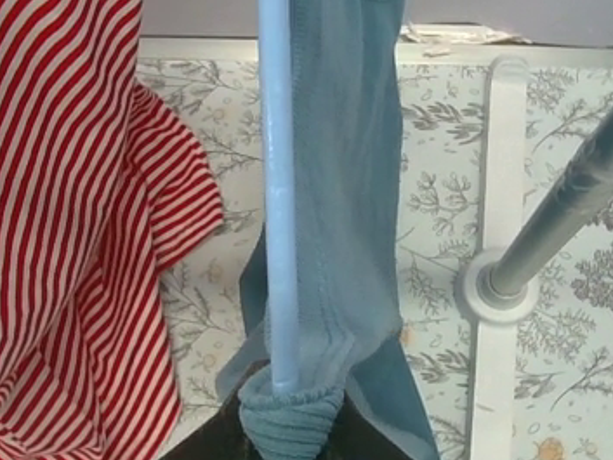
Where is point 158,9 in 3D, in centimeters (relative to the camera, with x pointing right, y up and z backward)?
(-12.1, 18.0, -57.3)

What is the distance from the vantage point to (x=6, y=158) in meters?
0.315

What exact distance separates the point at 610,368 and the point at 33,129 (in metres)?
0.423

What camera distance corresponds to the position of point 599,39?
0.590m

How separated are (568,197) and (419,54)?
12.22 inches

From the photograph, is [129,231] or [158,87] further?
[158,87]

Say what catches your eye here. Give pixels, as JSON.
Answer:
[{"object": "hanger wire", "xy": [276, 120]}]

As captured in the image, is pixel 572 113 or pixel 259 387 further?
pixel 572 113

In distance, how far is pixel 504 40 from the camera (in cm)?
58.4

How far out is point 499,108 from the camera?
547 mm

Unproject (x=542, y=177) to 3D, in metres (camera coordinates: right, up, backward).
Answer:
(0.186, 0.040, -0.545)

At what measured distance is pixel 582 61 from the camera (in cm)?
58.3

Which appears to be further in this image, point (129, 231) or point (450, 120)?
point (450, 120)

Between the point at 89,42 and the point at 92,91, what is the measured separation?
28mm

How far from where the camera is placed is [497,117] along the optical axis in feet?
1.789

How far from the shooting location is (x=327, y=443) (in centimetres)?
9.9

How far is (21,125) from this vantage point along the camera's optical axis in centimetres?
31.8

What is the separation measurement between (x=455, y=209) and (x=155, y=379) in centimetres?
26.4
